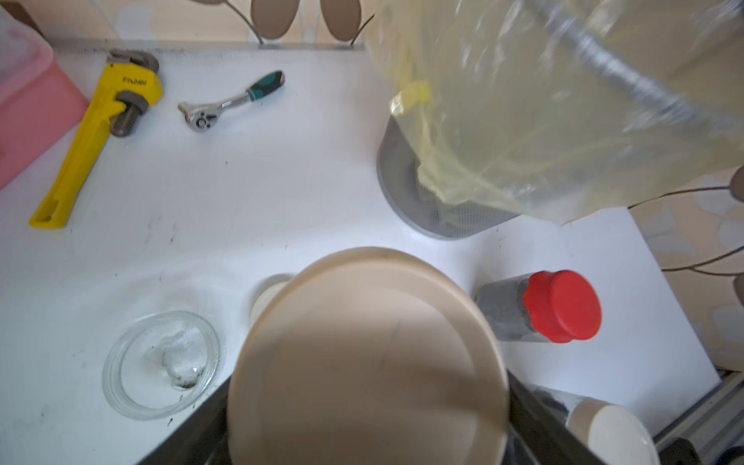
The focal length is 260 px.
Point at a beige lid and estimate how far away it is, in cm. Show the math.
Position in the image: (370, 373)
Opposite edges: (239, 356), (500, 356)
Span in the image = 500 - 239 = 261 px
Physical span ≈ 8.0 cm
Depth = focal length × physical span / span in the image = 260 × 8.0 / 261 = 8.0 cm
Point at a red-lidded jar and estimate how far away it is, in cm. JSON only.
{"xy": [538, 307], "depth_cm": 26.4}
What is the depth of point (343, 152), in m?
0.396
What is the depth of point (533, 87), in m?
0.145
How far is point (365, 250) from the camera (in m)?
0.085
